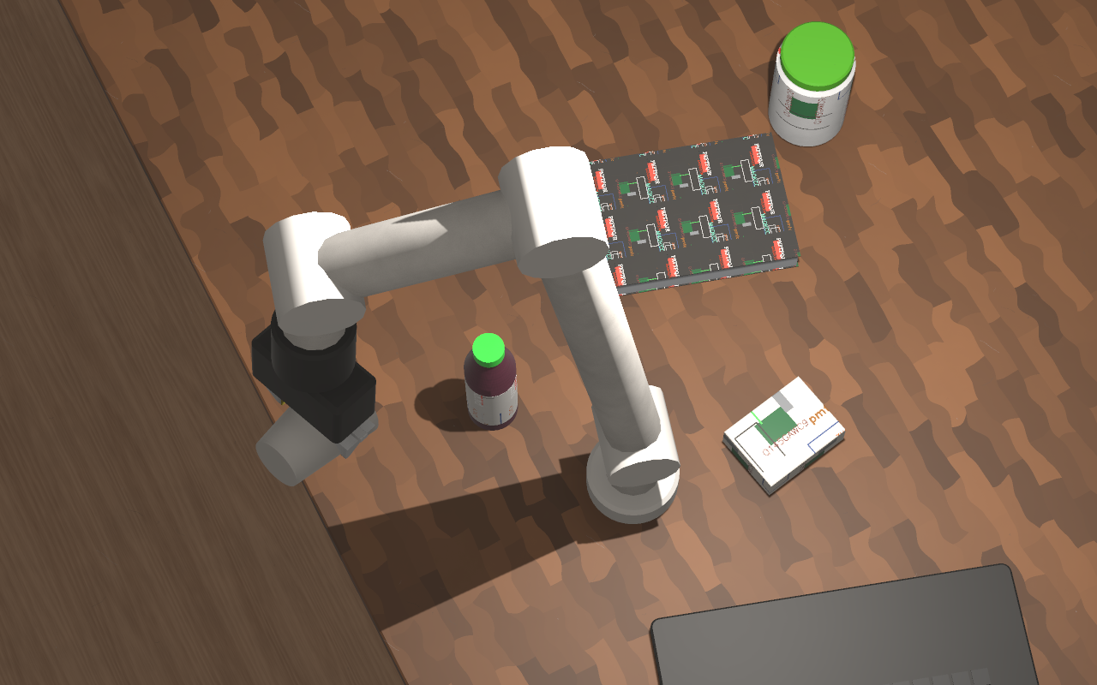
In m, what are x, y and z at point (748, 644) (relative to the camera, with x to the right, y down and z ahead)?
(0.191, 0.288, 2.422)

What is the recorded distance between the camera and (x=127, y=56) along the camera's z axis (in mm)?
2678

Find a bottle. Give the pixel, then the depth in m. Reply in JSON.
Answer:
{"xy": [491, 383], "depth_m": 2.408}

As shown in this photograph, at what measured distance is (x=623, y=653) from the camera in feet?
7.976

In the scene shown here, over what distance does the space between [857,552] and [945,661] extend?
0.448 feet

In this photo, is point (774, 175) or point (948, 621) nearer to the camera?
point (948, 621)

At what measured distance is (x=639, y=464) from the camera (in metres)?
2.337

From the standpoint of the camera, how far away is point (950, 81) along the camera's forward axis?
2661 millimetres

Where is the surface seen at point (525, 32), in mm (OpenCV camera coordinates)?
(-24, -329, 2687)

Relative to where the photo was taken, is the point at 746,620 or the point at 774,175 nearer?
the point at 746,620

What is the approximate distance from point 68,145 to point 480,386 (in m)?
1.453

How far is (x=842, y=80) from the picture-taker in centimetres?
251.7

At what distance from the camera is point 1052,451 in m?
2.506

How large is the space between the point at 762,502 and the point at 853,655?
0.583 feet

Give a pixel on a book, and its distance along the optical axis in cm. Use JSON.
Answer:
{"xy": [695, 214], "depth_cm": 257.6}

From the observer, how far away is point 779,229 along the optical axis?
2.570 meters

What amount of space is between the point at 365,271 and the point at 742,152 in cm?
76.2

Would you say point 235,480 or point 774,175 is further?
point 235,480

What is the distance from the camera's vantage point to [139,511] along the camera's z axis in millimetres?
3470
